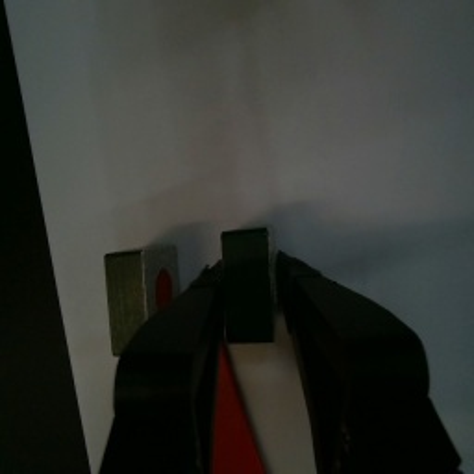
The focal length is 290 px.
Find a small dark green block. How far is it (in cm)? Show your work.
Location: (247, 256)
Endpoints: (225, 287), (273, 284)
Span in the image = sqrt((273 - 225)**2 + (287 - 284)**2) = 48 px
True span ~ 2.0 cm
Distance = focal length * true span / span in the image = 290 * 2.0 / 48 = 12.1 cm
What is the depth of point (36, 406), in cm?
19.2
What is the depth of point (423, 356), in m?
0.072
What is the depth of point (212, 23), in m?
0.158
